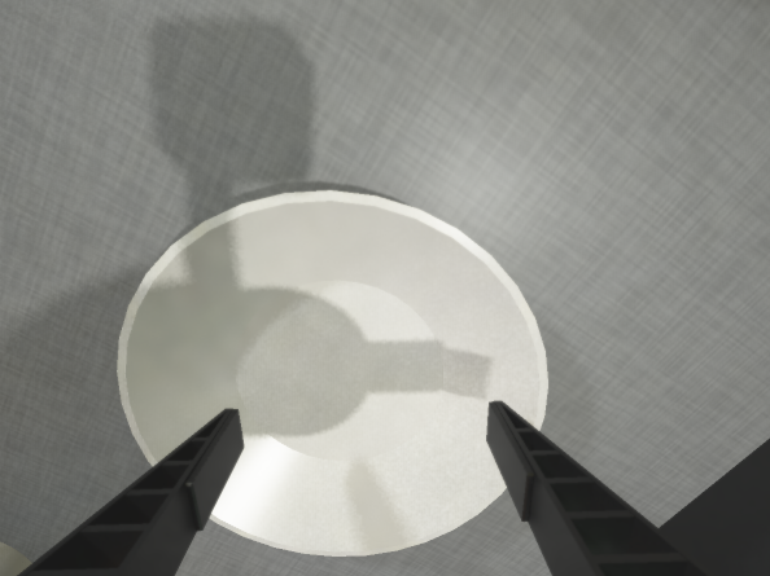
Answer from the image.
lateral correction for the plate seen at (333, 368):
left
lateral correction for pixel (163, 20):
left
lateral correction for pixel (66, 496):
left
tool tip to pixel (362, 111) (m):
0.107
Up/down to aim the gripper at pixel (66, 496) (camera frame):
down
